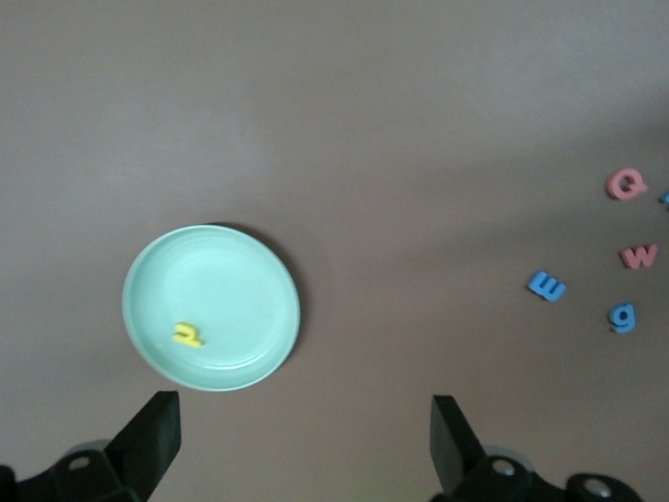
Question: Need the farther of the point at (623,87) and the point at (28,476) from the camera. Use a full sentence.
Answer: Of the point at (623,87) and the point at (28,476), the one farther from the camera is the point at (28,476).

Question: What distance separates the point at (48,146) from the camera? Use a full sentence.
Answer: The depth of the point at (48,146) is 46.7 cm.

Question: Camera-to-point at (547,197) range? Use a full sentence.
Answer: The distance between the lens and the point at (547,197) is 47.1 cm.

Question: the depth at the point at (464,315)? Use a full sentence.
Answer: From the look of it, the point at (464,315) is 50.1 cm from the camera.

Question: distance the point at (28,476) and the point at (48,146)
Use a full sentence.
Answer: In the real scene, the point at (28,476) and the point at (48,146) are separated by 43.5 cm, point to point.

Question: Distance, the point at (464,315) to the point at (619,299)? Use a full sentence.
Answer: From the point at (464,315) to the point at (619,299) it is 18.1 cm.

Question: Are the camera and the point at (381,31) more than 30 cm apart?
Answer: yep

